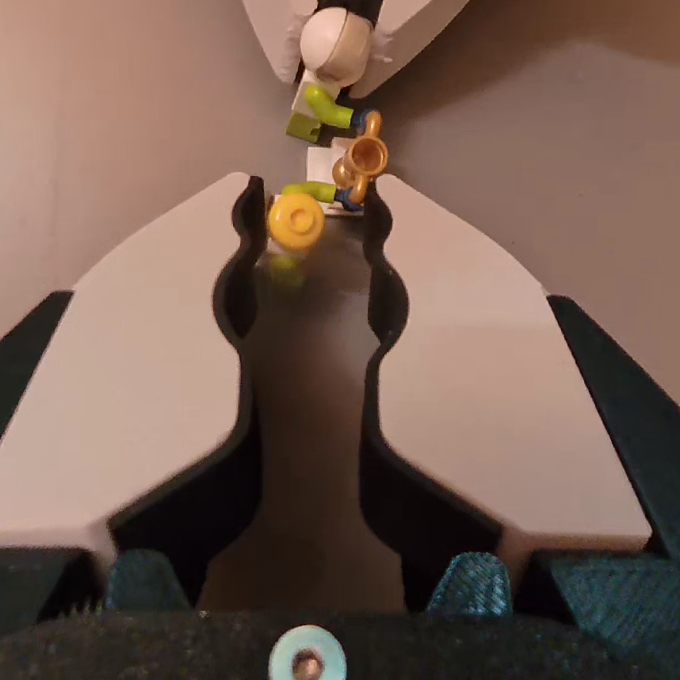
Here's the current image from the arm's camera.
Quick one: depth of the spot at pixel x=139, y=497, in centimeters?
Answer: About 6.8 centimetres.
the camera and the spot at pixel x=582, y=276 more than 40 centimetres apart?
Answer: No.
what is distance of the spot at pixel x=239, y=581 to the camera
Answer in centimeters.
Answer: About 15.1 centimetres.
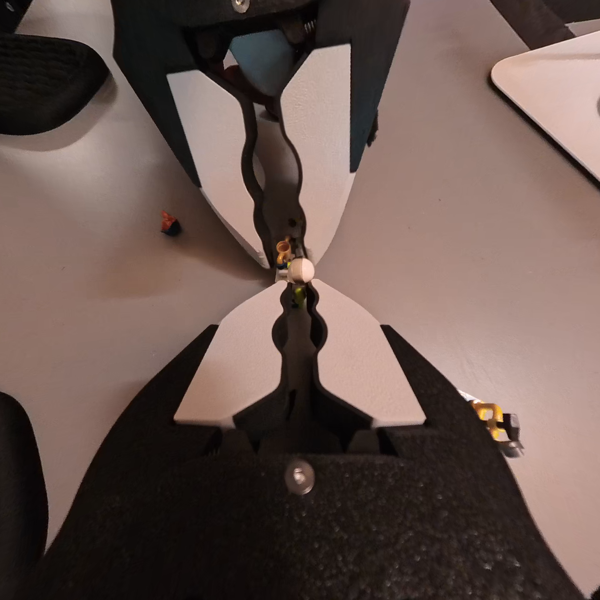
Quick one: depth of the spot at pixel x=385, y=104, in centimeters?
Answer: About 22.4 centimetres.
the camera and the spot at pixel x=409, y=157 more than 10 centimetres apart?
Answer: Yes.
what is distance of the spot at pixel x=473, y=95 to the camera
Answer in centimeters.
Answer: About 22.1 centimetres.
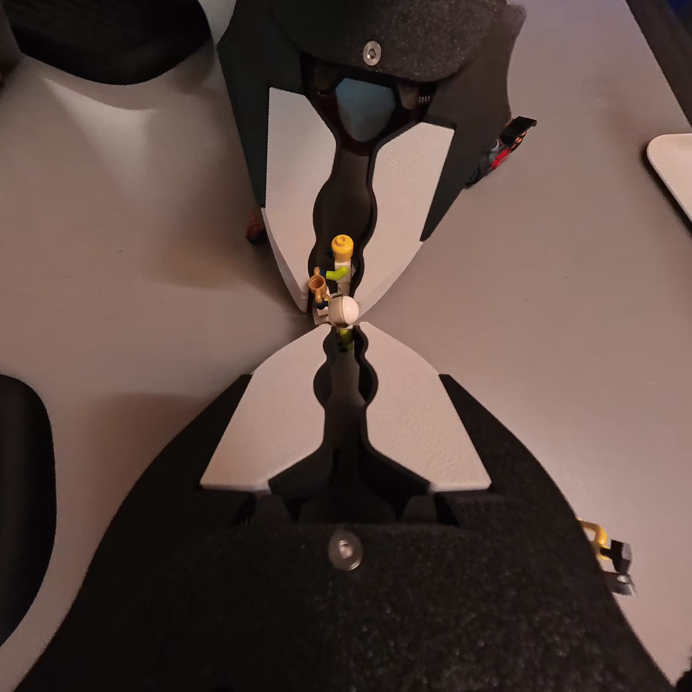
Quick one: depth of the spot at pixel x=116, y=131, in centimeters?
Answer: About 21.1 centimetres.
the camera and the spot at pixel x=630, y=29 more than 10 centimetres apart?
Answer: Yes.
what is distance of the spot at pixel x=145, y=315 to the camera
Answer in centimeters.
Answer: About 16.1 centimetres.
